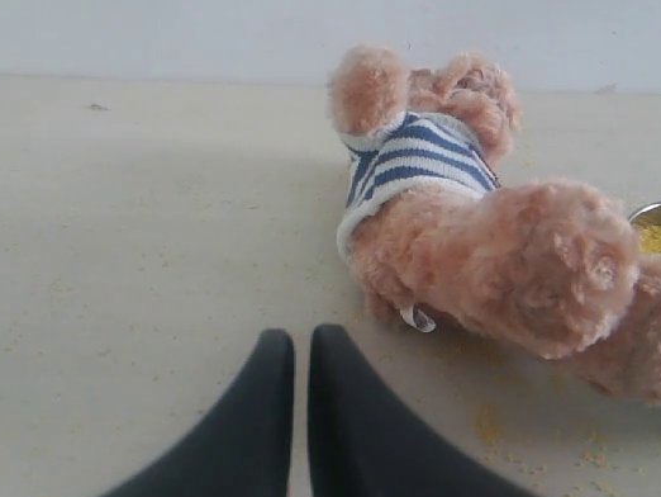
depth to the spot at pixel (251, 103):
64 centimetres
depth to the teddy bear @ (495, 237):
25 centimetres
